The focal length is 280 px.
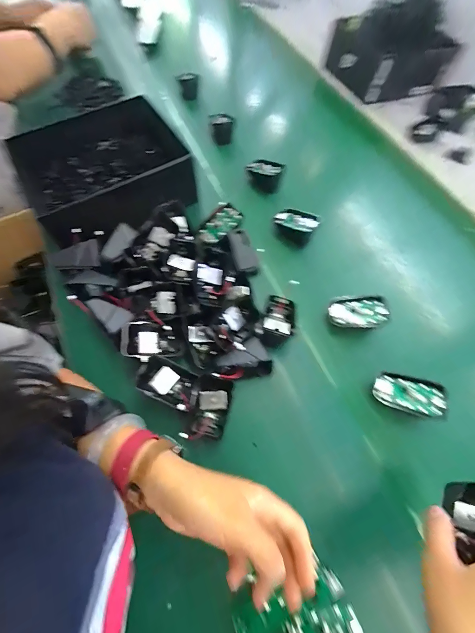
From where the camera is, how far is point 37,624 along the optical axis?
0.15 m

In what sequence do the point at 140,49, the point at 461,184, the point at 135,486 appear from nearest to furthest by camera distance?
the point at 135,486 < the point at 461,184 < the point at 140,49

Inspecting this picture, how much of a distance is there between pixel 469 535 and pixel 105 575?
0.953 feet

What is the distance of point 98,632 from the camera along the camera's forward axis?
175mm

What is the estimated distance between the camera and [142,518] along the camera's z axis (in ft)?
1.50

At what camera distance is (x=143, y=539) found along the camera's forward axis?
44.1 centimetres

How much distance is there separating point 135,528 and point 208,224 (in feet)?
1.62

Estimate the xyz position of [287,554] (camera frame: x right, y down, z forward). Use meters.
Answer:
(0.041, 0.193, 0.229)

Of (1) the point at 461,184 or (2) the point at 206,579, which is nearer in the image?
(2) the point at 206,579

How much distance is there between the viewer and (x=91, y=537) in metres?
0.18

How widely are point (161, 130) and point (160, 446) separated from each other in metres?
0.55

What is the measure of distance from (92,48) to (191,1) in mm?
1391

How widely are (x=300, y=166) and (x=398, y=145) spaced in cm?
105.2

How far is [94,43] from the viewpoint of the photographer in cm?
64.7

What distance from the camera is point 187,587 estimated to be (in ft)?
1.30

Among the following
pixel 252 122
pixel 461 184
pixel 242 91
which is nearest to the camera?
pixel 461 184

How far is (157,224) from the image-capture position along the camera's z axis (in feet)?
1.29

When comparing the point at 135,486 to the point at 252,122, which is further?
the point at 252,122

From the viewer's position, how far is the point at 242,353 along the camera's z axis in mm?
330

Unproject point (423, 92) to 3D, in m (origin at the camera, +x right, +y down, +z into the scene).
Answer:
(0.441, -0.530, 0.664)

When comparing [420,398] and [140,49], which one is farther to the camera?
[140,49]

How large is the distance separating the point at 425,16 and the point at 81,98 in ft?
2.44

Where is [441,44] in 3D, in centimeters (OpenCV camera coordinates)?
(44.3, -59.2, 60.9)
